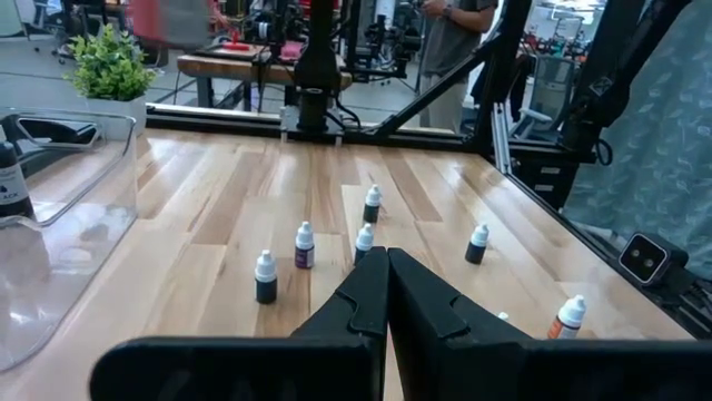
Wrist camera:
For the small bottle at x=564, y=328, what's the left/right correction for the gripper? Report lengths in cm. Approximately 16.1 centimeters to the right.
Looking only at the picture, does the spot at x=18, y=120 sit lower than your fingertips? No.
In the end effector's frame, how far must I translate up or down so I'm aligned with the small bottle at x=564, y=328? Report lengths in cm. Shift 14.4 centimeters down.
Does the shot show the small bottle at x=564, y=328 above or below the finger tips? The small bottle at x=564, y=328 appears below the finger tips in the shot.
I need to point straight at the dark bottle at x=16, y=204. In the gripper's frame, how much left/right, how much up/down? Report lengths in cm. Go 35.9 centimeters to the left and 6.8 centimeters down.
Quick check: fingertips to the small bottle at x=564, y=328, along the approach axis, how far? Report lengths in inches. Approx. 5.9 inches.
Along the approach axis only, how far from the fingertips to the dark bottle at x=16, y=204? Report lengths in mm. Close to 242 millimeters.
